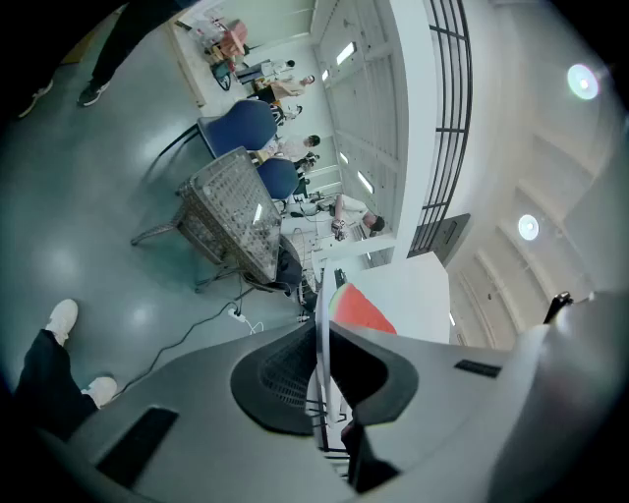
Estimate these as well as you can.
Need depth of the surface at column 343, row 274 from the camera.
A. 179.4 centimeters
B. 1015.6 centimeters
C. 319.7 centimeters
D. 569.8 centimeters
C. 319.7 centimeters
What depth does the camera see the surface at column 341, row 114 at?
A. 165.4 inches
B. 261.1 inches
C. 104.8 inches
A. 165.4 inches
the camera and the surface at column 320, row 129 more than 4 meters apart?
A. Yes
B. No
A. Yes
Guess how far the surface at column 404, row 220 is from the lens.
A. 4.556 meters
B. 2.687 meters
B. 2.687 meters
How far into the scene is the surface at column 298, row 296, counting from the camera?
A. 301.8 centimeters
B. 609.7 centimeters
A. 301.8 centimeters
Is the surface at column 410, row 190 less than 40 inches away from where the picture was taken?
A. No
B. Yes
A. No
